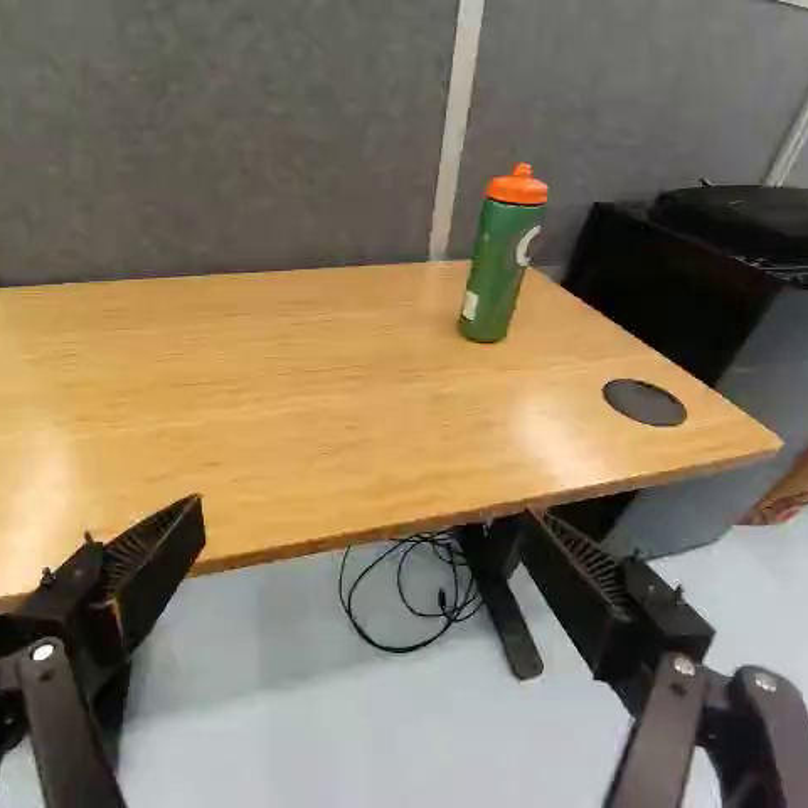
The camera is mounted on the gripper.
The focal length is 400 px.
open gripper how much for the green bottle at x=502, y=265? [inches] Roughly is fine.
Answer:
3in
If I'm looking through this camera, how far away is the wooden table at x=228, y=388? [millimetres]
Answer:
491mm
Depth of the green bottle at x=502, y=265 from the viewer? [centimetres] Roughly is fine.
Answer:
51cm
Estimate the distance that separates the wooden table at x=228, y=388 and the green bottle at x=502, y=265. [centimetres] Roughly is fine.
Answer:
38cm
